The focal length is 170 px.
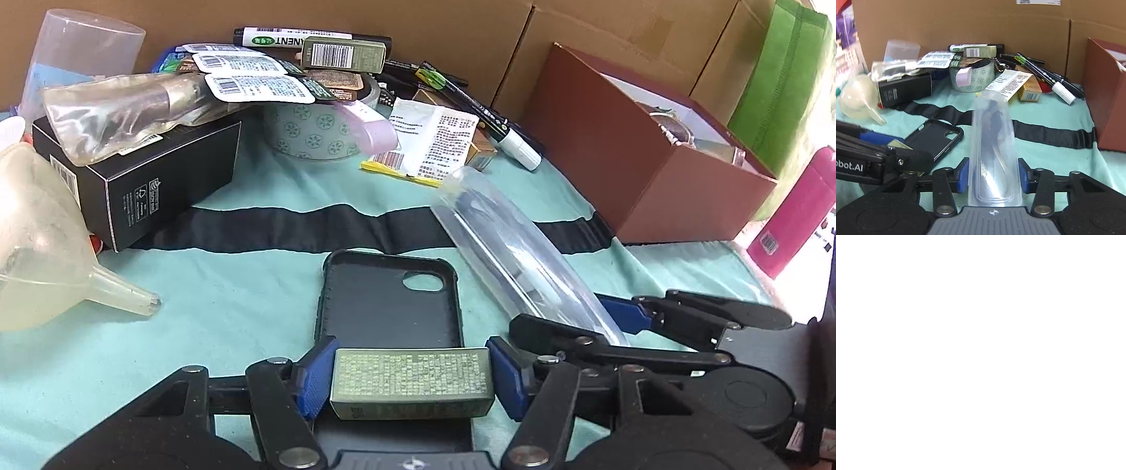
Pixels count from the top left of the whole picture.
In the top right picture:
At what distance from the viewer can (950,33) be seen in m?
0.334

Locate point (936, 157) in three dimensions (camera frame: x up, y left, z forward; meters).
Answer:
(-0.043, 0.049, 0.172)

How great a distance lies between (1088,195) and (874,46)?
0.631 metres

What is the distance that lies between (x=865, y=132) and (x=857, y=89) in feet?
0.474

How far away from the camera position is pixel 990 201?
0.342 feet

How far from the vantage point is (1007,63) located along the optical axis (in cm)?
31.5

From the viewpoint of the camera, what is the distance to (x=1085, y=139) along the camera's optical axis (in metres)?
0.171

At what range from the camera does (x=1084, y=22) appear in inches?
8.51

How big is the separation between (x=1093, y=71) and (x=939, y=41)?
12.93 inches

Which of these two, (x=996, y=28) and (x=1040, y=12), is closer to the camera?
(x=1040, y=12)

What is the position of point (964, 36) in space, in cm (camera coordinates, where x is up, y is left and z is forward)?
(17.5, 4.0, 32.7)

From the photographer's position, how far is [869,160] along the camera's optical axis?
8.7 cm

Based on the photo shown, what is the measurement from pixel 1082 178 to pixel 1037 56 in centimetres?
27.6

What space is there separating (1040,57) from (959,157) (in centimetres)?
24.5

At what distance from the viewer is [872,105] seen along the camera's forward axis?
0.813 ft

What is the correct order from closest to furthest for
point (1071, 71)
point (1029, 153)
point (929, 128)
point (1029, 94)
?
1. point (1029, 153)
2. point (929, 128)
3. point (1029, 94)
4. point (1071, 71)

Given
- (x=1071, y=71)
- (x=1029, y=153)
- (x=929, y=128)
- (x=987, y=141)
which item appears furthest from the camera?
(x=1071, y=71)

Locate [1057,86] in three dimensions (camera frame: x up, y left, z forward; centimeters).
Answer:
(5.2, -12.3, 24.6)

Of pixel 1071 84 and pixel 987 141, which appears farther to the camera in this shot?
pixel 1071 84

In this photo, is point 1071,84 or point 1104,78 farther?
point 1071,84

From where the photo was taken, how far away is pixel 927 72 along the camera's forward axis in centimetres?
28.8

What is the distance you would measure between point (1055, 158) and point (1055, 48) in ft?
0.714

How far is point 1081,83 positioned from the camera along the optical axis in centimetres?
28.7
